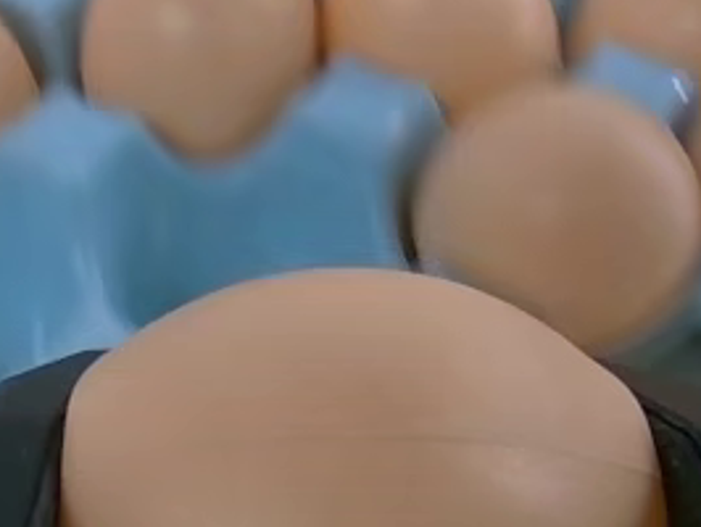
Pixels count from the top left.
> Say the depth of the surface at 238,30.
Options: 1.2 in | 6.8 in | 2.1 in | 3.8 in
6.8 in
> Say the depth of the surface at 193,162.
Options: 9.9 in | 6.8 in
6.8 in
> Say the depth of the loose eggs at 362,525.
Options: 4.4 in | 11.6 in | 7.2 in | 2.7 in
2.7 in
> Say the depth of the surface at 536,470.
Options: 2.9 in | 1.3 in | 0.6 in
2.9 in
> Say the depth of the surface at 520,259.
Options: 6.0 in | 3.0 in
6.0 in
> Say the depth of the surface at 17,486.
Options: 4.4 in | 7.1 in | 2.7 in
2.7 in
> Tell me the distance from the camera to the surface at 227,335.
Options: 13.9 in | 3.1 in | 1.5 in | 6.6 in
3.1 in
